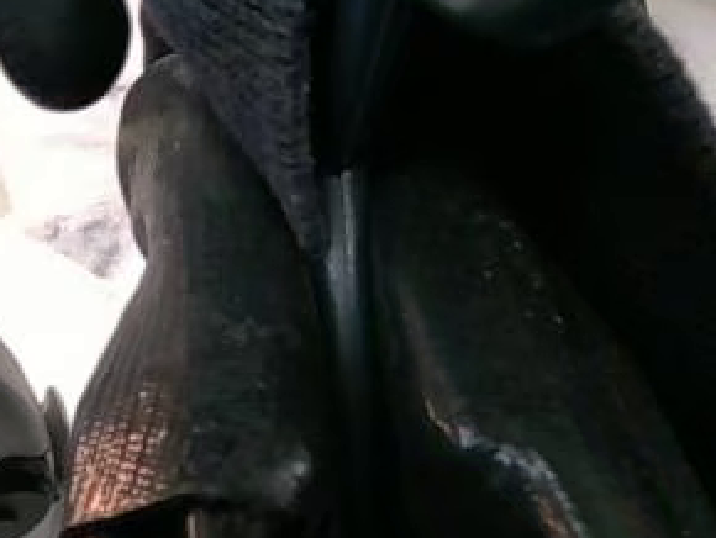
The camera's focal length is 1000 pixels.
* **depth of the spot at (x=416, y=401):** 2.4 inches
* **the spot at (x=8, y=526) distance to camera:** 18.9 inches
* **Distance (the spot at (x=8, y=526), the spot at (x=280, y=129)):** 18.3 inches
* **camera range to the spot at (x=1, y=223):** 35.4 inches
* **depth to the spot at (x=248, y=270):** 2.6 inches
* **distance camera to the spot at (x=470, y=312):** 2.5 inches
